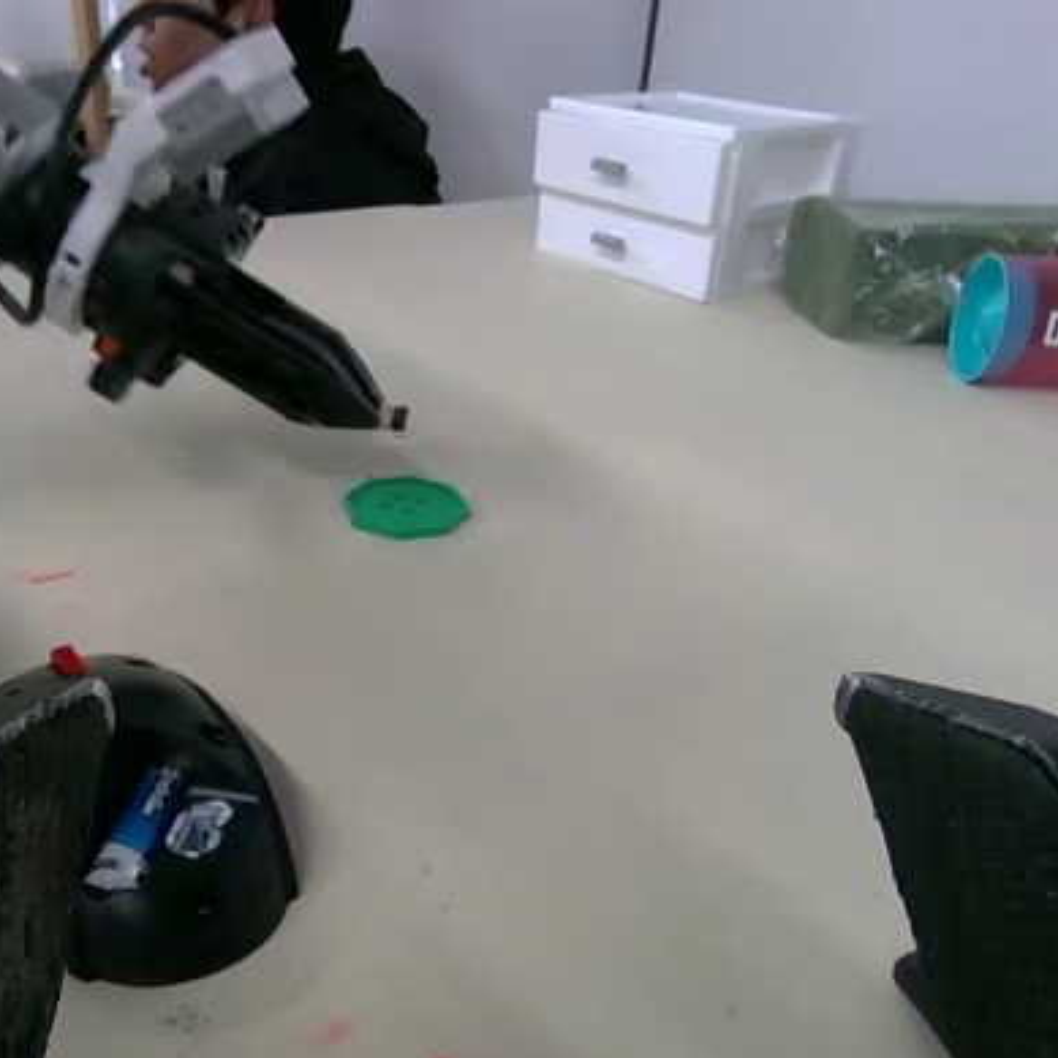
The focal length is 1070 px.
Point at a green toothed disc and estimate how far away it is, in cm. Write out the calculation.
Pixel: (401, 504)
Edge pixels: (346, 508), (469, 508)
Span in pixels = 469 − 346 = 123 px
True span ≈ 4.8 cm
Distance = focal length × true span / span in pixels = 1070 × 4.8 / 123 = 41.8 cm
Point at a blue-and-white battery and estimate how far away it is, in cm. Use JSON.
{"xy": [121, 863], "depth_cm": 21.3}
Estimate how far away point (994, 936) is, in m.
0.077
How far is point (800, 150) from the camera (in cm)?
69.2
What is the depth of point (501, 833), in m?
0.269
